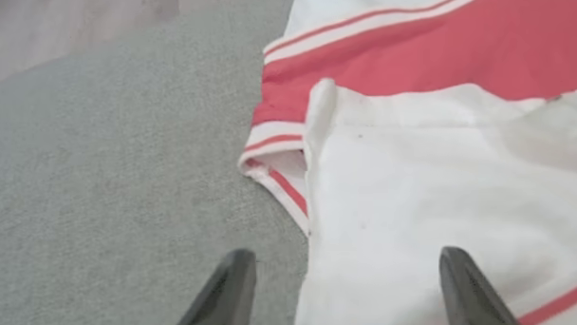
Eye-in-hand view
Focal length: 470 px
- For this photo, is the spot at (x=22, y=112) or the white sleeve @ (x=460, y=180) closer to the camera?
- Should be the white sleeve @ (x=460, y=180).
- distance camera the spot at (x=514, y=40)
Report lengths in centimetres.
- 19.5 centimetres from the camera.
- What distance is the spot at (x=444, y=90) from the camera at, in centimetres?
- The depth is 18.3 centimetres.
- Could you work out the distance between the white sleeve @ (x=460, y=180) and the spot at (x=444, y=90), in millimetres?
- Best guess: 51 millimetres.
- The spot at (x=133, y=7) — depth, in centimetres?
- I'd say 144.2 centimetres.
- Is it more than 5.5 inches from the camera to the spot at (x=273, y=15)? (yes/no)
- yes
